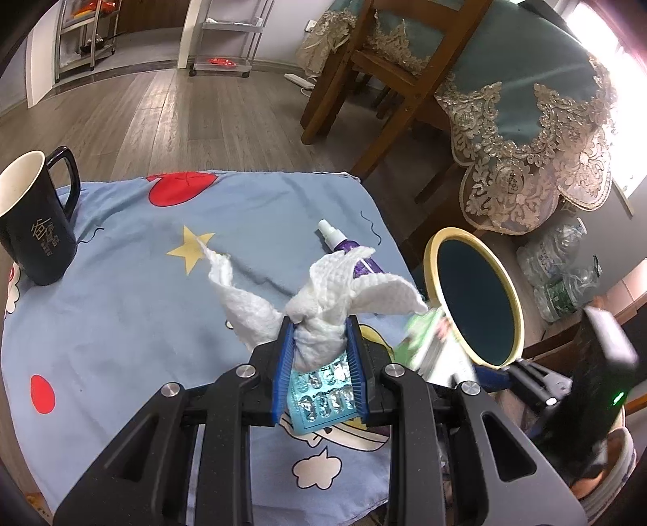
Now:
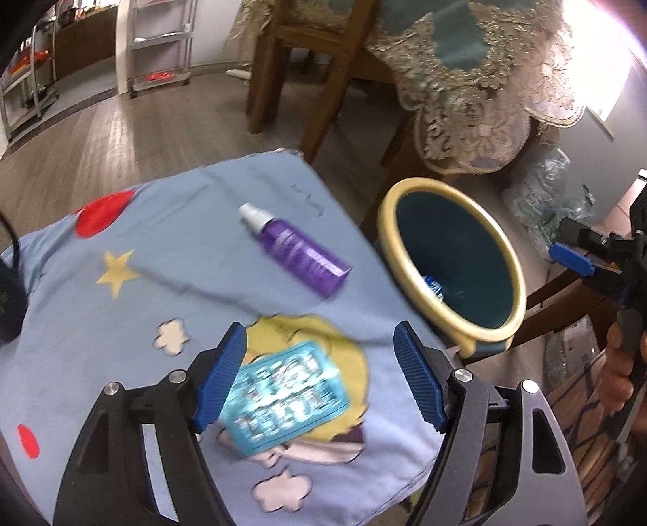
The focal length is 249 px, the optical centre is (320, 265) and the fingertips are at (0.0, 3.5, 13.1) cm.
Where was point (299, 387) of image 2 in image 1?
[351, 381]
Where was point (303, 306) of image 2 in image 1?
[361, 317]
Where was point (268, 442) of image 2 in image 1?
[318, 424]
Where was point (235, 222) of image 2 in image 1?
[310, 232]
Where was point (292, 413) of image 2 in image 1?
[342, 401]
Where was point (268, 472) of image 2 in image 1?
[311, 451]
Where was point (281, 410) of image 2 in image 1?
[334, 398]
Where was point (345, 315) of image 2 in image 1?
[390, 330]
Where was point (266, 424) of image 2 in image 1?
[320, 409]
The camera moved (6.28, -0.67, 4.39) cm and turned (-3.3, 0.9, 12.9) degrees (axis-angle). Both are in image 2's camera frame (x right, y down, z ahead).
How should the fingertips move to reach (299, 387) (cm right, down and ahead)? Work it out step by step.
Same point in image 1: (351, 381)
Lens distortion: too large to triangulate
Depth ≈ 17.2 cm
Right of the camera ≈ -1.6 cm
Down from the camera ≈ 9.2 cm
Offset = (right, down, depth) - fingertips = (-1.6, 9.2, 17.2) - (0.0, 3.5, 13.1) = (-1.6, 5.7, 4.1) cm
Would closing now pinch that exact spot? no
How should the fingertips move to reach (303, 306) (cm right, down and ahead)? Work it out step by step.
Same point in image 1: (361, 317)
Lens distortion: small
Without the rotation = (361, 317) rotated by (3.3, -0.9, -12.9) degrees = (366, 292)
Shift in x = 366 - 303 = 63 px
Pixels from centre = 366 - 320 = 46 px
Depth = (focal length · move right - pixels from centre · move ahead) / shift = (249 · 6.28 - 46 · 4.39) / 63 = (1563.72 - 201.94) / 63 = 1361.78 / 63 = 21.6 cm
Right of the camera = (x - centre x) · depth / focal length = (303 - 320) · 21.6 / 249 = -1.5 cm
Down from the camera = (y - centre y) · depth / focal length = (306 - 265) · 21.6 / 249 = 3.6 cm
Offset = (right, down, depth) - fingertips = (-1.5, 3.6, 21.6) - (0.0, 3.5, 13.1) = (-1.5, 0.1, 8.5) cm
Would closing now pinch that exact spot? no
